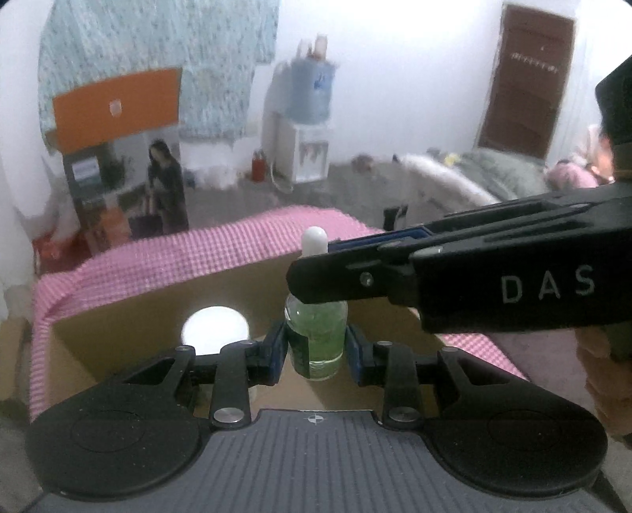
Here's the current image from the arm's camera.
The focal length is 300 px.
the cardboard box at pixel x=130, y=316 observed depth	8.4 inches
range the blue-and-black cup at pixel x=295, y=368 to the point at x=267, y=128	can't see any blue-and-black cup
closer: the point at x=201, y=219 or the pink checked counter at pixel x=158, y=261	the pink checked counter at pixel x=158, y=261
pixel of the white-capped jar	x=215, y=326
